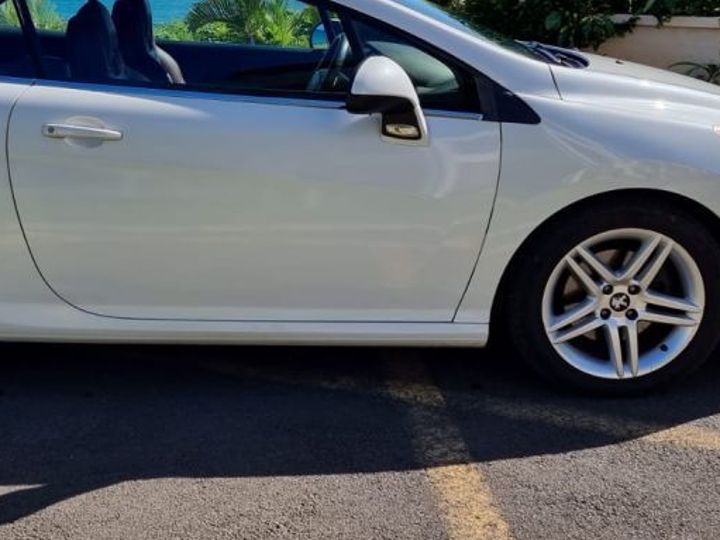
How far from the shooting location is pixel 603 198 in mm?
3443

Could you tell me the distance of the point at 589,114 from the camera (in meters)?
3.41

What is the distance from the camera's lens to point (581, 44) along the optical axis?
34.0ft

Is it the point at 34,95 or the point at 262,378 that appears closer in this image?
the point at 34,95

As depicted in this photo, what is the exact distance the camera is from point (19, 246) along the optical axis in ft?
10.6

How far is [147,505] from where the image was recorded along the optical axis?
287 cm

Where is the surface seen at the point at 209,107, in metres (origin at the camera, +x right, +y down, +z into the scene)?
(-0.49, -0.52, 3.22)

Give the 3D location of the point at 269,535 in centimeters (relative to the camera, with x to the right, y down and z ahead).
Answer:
(-25, 72, 277)

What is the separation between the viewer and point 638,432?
11.3 ft

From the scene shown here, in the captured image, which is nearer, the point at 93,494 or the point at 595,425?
the point at 93,494

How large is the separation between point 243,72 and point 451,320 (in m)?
1.10

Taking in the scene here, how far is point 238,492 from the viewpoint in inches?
117

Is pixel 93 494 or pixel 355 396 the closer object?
pixel 93 494

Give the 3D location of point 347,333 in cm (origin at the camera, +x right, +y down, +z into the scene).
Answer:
(-5, 21, 343)

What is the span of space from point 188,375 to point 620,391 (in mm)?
1532

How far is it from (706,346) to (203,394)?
68.3 inches

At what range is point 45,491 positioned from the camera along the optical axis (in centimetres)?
291

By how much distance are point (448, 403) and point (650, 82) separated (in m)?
1.35

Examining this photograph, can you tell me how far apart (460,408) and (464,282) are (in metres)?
0.45

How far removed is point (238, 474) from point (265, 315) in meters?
0.57

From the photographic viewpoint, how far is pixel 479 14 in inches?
431
